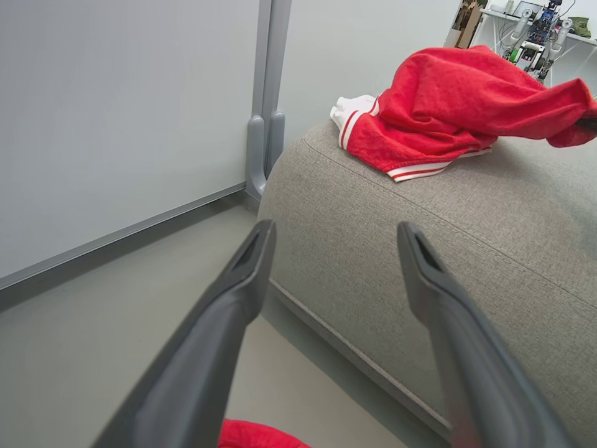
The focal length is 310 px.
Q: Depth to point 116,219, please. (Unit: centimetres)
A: 54.0 cm
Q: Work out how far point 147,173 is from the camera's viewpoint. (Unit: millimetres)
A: 540 mm
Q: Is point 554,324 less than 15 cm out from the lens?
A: Nope
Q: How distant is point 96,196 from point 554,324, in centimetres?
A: 60.2 cm
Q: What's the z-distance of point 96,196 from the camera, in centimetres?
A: 49.3 cm
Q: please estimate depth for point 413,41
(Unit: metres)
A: 0.996 m
